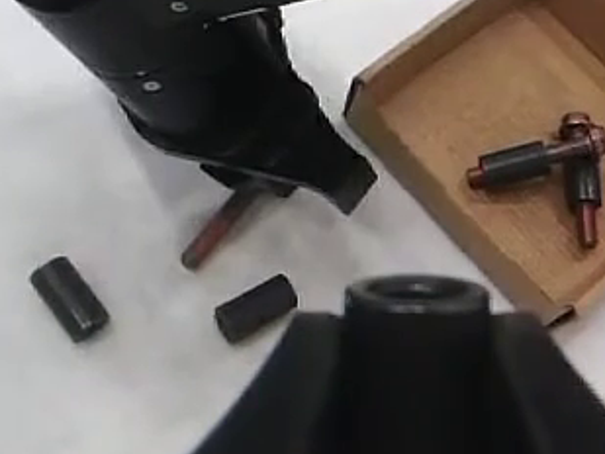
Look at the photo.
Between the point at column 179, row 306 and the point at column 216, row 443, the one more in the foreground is the point at column 216, row 443.
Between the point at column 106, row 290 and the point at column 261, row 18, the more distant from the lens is the point at column 106, row 290.
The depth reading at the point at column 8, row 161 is 458 mm.
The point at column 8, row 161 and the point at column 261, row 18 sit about 154 mm from each other.
